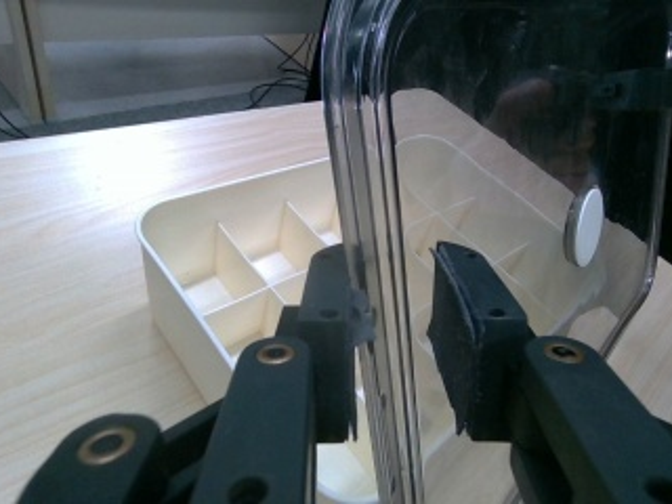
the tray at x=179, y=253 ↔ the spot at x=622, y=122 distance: 0.290 m
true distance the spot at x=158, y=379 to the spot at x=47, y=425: 0.058 m
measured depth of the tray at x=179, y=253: 0.301 m
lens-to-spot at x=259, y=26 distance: 1.673 m
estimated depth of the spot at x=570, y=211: 0.242 m
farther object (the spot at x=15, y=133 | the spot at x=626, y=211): The spot at x=15, y=133
